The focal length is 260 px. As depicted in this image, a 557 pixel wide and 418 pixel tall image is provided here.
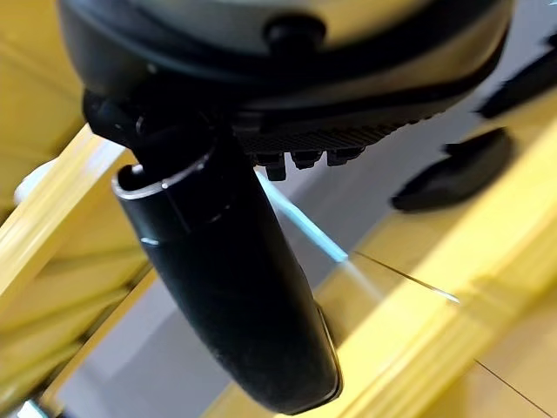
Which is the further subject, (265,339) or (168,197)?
(265,339)

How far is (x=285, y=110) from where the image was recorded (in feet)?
0.204

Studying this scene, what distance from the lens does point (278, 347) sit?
0.264 feet

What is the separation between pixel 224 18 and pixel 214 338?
7.6 centimetres

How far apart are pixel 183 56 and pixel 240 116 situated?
1.7cm

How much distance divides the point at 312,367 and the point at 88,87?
10.0 centimetres

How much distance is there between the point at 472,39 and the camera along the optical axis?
2.04 inches

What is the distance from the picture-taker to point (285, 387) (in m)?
0.089

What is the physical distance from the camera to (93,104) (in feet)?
0.189

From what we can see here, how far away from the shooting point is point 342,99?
61 mm

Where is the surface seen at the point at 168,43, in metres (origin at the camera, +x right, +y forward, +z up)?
(-0.019, 0.047, 0.031)

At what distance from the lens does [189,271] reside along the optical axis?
0.065m

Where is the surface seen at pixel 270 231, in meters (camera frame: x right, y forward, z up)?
(-0.002, 0.071, -0.004)

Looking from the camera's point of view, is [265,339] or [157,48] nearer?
[157,48]

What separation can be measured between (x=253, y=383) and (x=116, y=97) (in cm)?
8.9

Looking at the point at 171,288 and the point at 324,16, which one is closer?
the point at 324,16

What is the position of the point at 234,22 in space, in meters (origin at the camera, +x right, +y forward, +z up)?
(-0.008, 0.048, 0.035)

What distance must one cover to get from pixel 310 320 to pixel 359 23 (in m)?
0.077

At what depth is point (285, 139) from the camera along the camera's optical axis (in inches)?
2.97

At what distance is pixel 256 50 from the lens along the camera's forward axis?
0.052 meters

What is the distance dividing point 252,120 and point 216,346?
63 millimetres
